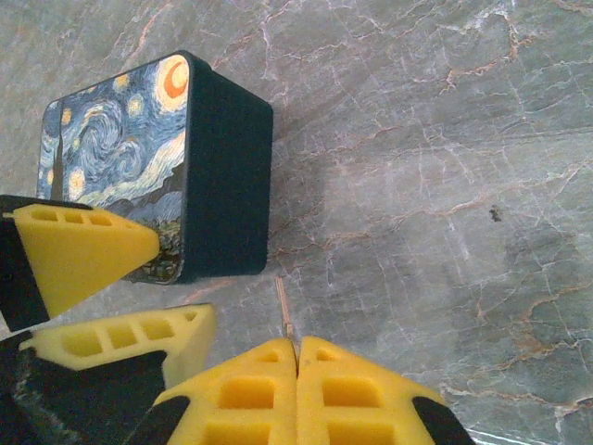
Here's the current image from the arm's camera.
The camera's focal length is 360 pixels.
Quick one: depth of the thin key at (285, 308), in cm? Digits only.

23.3

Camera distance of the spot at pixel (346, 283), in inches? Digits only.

8.5

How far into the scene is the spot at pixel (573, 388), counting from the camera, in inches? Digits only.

6.1

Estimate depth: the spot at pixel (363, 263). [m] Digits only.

0.210

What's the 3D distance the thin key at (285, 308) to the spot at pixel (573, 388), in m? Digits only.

0.150

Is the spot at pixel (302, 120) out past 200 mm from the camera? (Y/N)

Y

